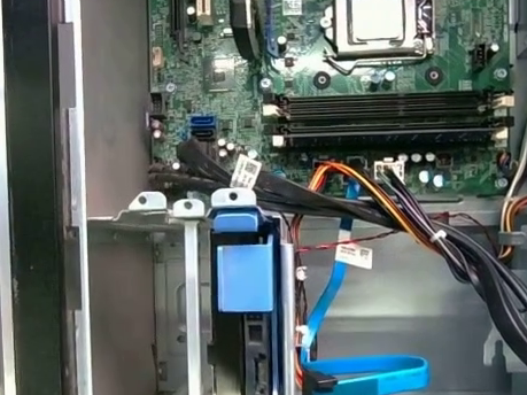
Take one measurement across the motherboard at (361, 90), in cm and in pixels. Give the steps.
Physical span ≈ 24.1 cm
Edges: (152, 90), (510, 90)
Span in pixels = 510 − 152 = 358 px
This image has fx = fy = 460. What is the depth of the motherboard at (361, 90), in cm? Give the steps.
Distance from the camera = focal length × physical span ÷ span in pixels = 460 × 24.1 ÷ 358 = 31.0 cm
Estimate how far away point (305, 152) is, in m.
0.308
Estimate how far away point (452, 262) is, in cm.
24.9
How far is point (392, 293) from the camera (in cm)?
32.9
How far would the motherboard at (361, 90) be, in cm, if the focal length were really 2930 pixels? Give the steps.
Distance from the camera = focal length × physical span ÷ span in pixels = 2930 × 24.1 ÷ 358 = 197.2 cm
